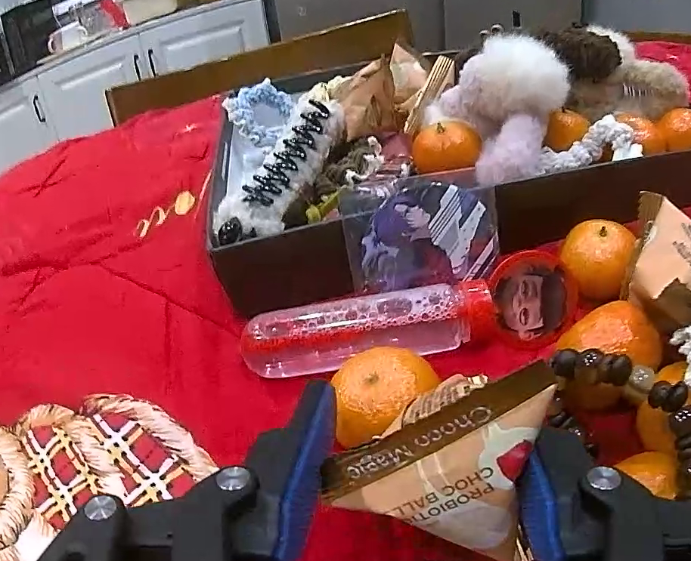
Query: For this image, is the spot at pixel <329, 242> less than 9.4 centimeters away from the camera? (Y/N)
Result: N.
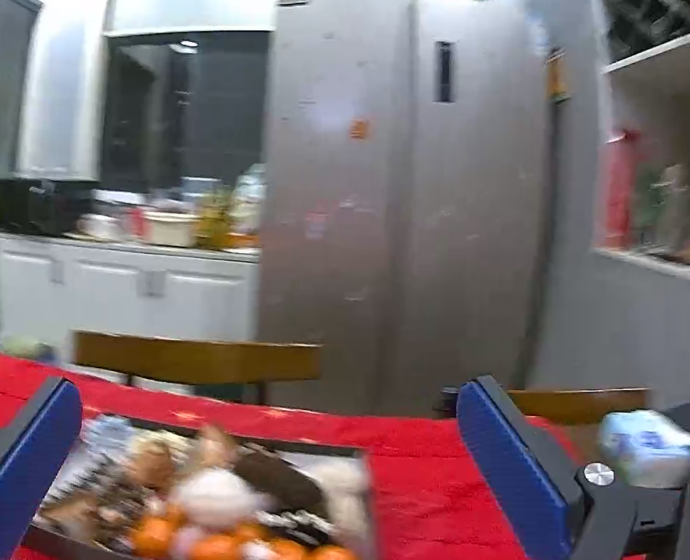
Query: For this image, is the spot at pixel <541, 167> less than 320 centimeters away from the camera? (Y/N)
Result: Y.
